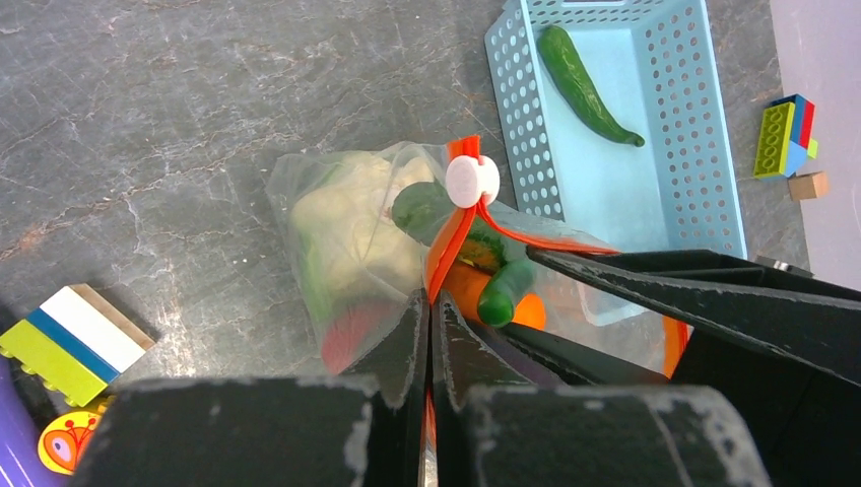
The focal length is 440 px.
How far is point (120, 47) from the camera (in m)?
0.317
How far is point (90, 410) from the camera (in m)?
0.283
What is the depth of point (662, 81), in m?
0.468
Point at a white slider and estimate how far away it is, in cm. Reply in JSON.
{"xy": [470, 177], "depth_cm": 13.1}
